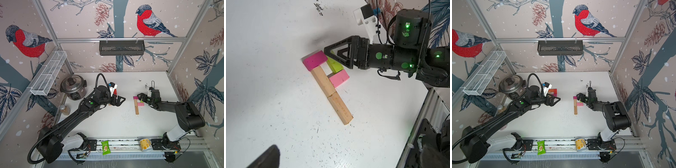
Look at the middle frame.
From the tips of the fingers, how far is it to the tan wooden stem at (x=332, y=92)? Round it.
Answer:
0.26m
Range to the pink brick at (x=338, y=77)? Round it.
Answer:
0.38m
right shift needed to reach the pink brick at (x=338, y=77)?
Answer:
No
